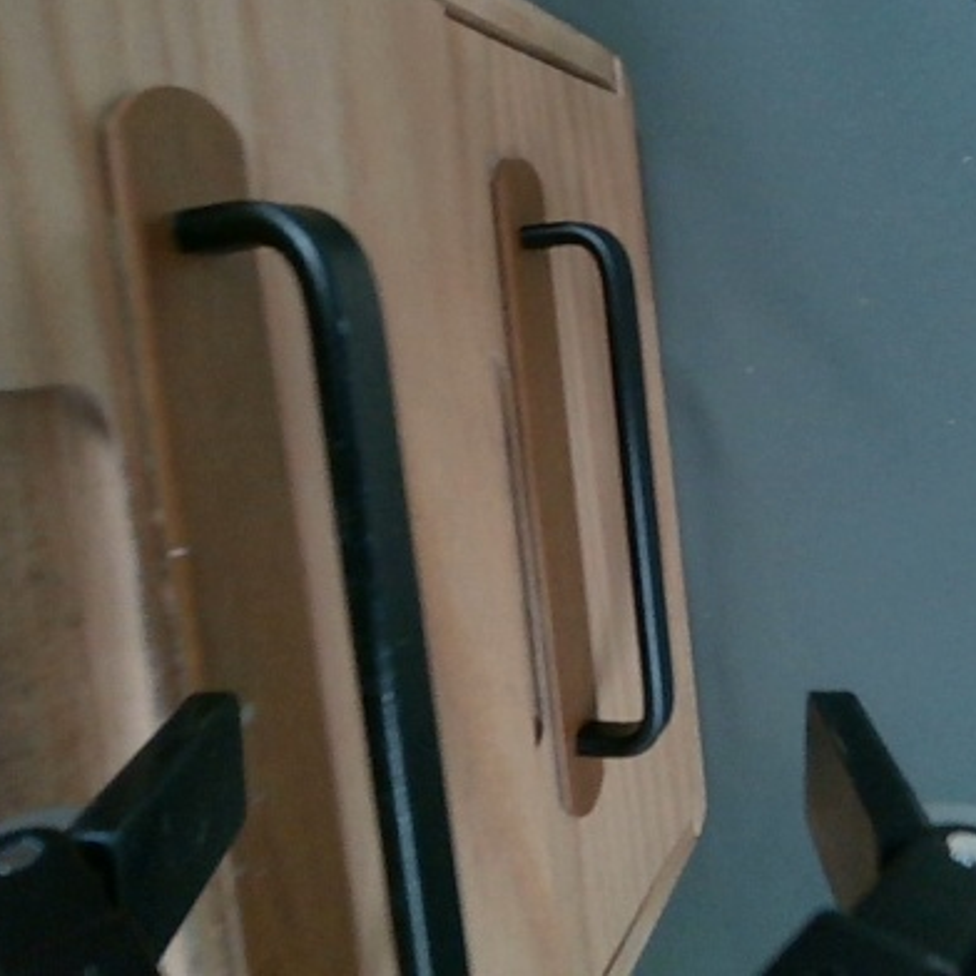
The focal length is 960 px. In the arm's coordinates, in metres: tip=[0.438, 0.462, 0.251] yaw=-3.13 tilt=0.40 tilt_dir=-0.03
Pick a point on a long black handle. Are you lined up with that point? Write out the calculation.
Long black handle: at (367, 576)
Spot straight below the gripper: (803, 439)
Gap right in the image ≈ -0.013 m
Gap up in the image ≈ 0.026 m, ignoring height (the point only appears below the landing spot because of the viewpoint)
Image right, in the arm's axes = (cos(yaw), sin(yaw)) = (cos(-3.13), sin(-3.13)) = (-1.000, -0.012)
Image up, in the arm's axes = (-sin(yaw), cos(yaw)) = (0.012, -1.000)
Move = gap right * image right + gap up * image up = -0.013 * (-1.000, -0.012) + 0.026 * (0.012, -1.000) = (0.013, -0.026) m
Target = tip + move = (0.438, 0.462) + (0.013, -0.026) = (0.451, 0.436) m
Length of the move = sqrt(0.013^2 + (-0.026)^2) = 0.029 m
Lined up (within 0.02 m)? 0.029 >= 0.02, so no
